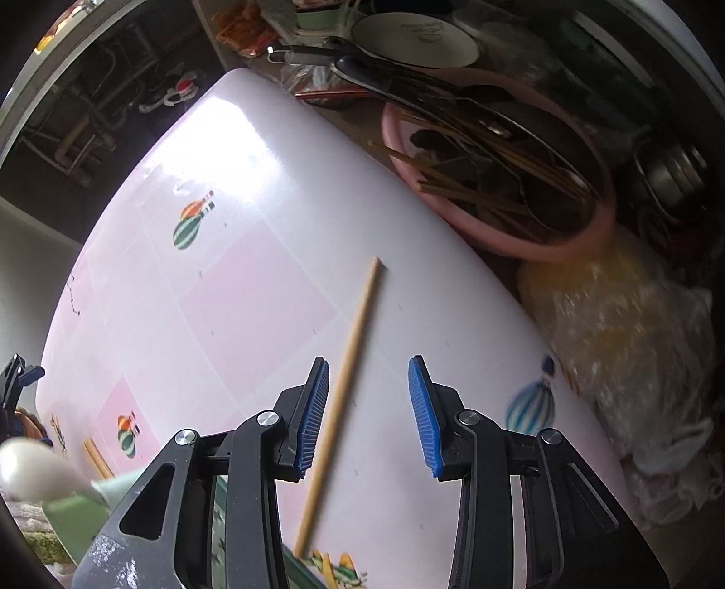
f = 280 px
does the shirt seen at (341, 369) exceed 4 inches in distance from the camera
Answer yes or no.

No shirt in view, so I can't say.

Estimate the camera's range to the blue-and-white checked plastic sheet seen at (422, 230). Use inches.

I don't see any blue-and-white checked plastic sheet in this image.

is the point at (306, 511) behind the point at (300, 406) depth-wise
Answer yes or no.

Yes.

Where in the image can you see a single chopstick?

(347, 376)

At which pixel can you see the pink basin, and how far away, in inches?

(544, 231), 9.4 inches

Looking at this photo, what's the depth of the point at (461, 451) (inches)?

Roughly 2.7 inches.

